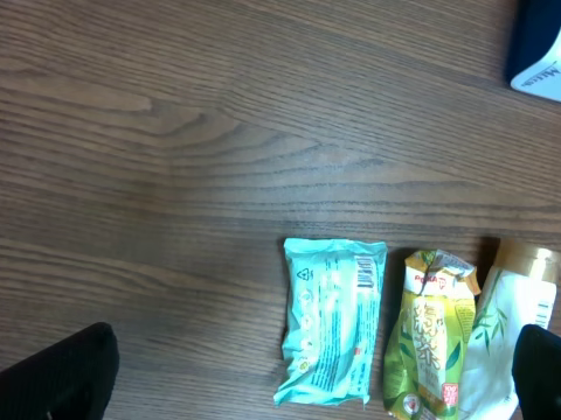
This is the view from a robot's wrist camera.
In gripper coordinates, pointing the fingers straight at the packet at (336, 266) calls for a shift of 1.9cm right and 9.2cm down.
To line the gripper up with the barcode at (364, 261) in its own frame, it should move 4.2cm right and 9.3cm down.
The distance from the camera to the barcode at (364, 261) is 29.6cm.
